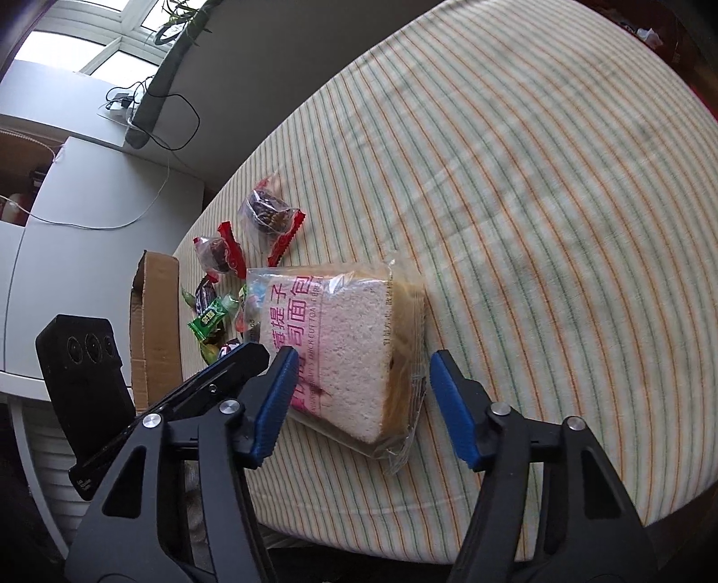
Operator: i need the depth for the spot at [175, 279]
Answer in cm.
Robot: ~36.9cm
Operator: How far into the scene is the spot at [486, 364], counting from the camera (cm)?
Robot: ~10.4cm
Operator: Which one is closer up, the spot at [331, 114] or the open brown cardboard box located at [155, 323]?
Robot: The spot at [331, 114]
Operator: Taking 7cm as the threshold, is the spot at [570, 181] beyond it from the camera?
Robot: Yes
Operator: Looking at this photo, what's the depth of the spot at [580, 405] (cm)?
Robot: ~7.5cm
